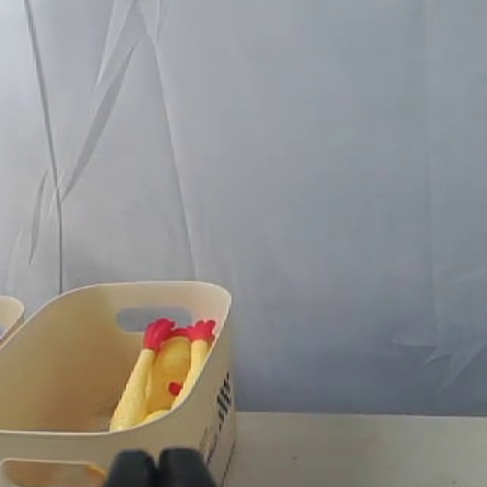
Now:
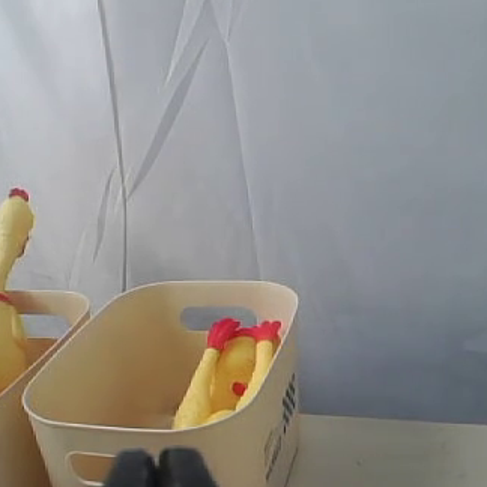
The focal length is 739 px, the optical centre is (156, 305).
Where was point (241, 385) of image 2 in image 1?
[176, 385]
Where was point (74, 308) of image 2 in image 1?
[7, 313]
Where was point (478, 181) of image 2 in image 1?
[401, 180]
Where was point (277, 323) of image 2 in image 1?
[211, 323]
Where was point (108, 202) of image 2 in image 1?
[42, 204]
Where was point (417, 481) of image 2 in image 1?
[349, 473]
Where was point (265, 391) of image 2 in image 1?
[199, 390]
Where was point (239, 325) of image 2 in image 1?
[175, 325]
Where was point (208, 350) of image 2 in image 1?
[144, 351]
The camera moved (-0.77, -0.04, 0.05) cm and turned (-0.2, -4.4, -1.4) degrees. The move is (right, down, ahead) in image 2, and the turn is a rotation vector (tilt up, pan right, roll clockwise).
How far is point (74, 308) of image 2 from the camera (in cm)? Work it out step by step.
Match in image 1: (7, 313)
Lens distortion: small
With the camera's turn undone = (7, 313) rotated by (0.2, 4.4, 1.4) degrees = (65, 307)
Disparity in x = 65 - 74 = -9 px, too small to triangulate
Depth by eye ≈ 70.4 cm
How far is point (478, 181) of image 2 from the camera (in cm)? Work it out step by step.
Match in image 1: (401, 180)
Lens distortion: small
With the camera's turn undone = (401, 180) rotated by (0.2, 4.4, 1.4) degrees = (469, 181)
Disparity in x = 469 - 478 = -9 px, too small to triangulate
Depth by eye ≈ 67.8 cm
